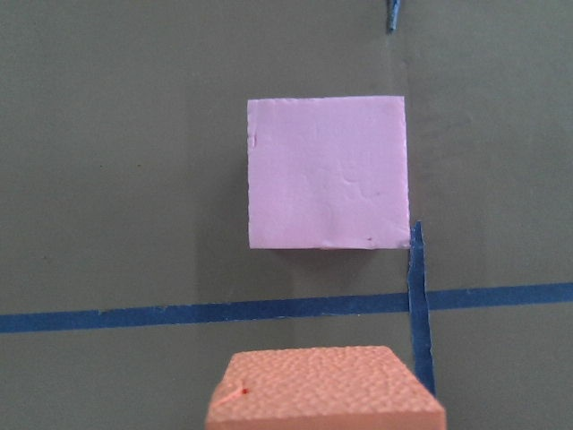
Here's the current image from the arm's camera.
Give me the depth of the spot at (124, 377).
approximately 0.217m

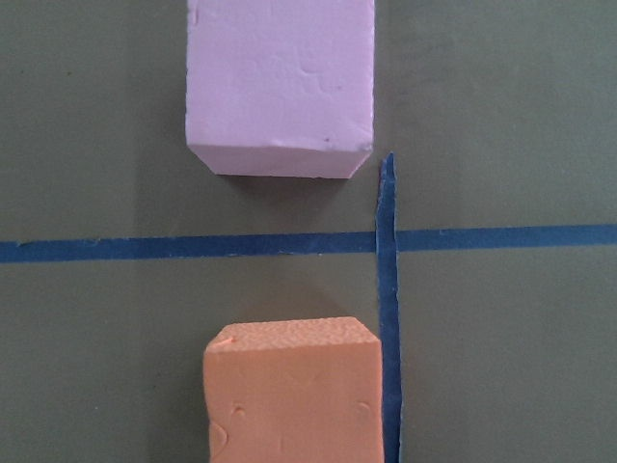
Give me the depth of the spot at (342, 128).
approximately 0.151m

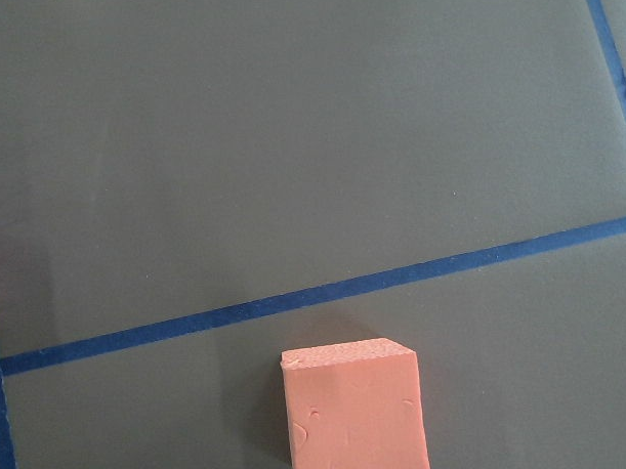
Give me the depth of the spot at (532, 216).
approximately 0.281m

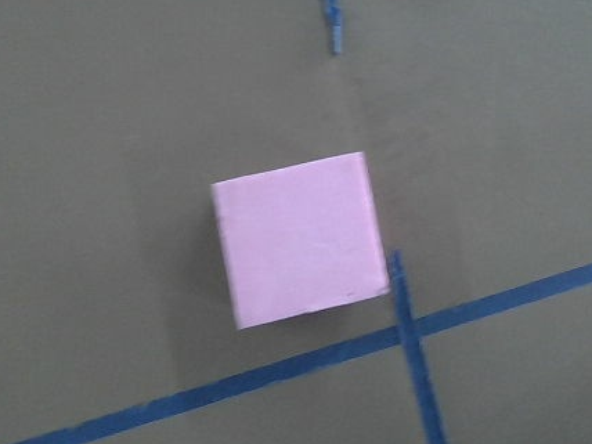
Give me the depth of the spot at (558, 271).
approximately 0.346m

